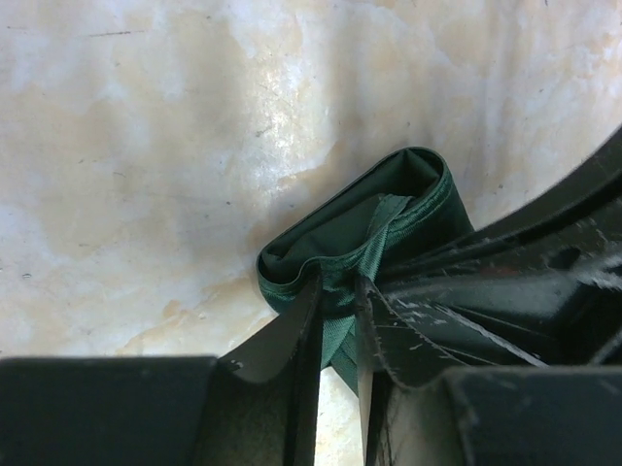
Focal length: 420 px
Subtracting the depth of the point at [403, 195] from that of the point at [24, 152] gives -5 cm.
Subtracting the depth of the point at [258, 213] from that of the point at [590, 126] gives 7 cm.
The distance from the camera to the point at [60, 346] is 13 cm.
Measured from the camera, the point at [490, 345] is 14 cm away.
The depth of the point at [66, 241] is 12 cm.
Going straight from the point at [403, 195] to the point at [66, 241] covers 12 cm.
